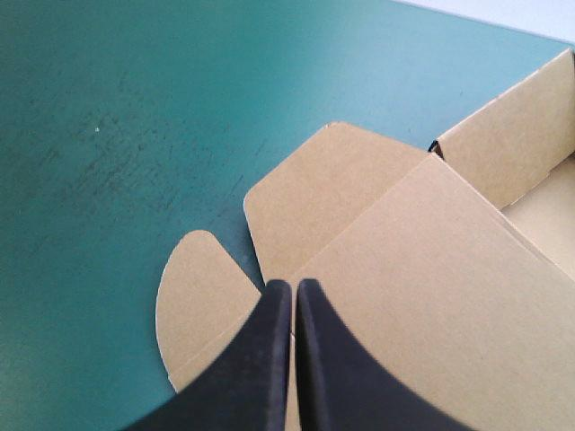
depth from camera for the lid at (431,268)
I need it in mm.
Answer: 327
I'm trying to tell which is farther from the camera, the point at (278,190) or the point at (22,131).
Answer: point at (22,131)
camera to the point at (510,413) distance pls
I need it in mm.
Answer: 282
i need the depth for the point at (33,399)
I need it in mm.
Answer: 354
